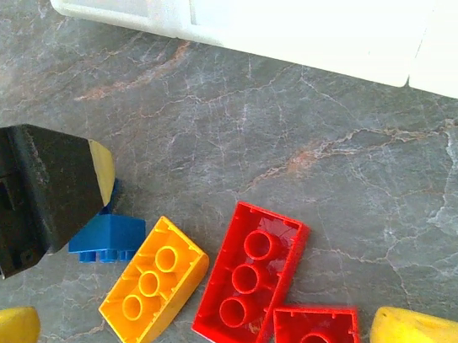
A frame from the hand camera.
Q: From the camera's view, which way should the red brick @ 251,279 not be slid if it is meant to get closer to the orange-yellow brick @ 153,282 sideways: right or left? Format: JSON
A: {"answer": "right"}
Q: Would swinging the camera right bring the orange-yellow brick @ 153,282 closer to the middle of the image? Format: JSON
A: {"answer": "no"}
